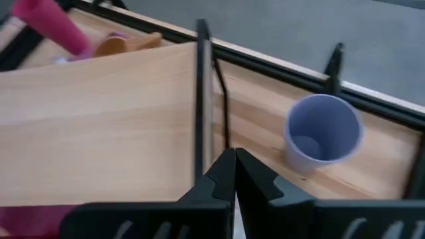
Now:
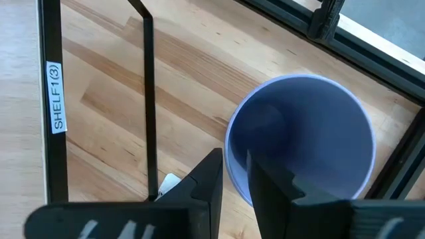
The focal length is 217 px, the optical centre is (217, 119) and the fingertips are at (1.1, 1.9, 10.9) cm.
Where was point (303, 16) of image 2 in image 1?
[319, 83]
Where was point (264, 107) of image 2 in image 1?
[304, 138]
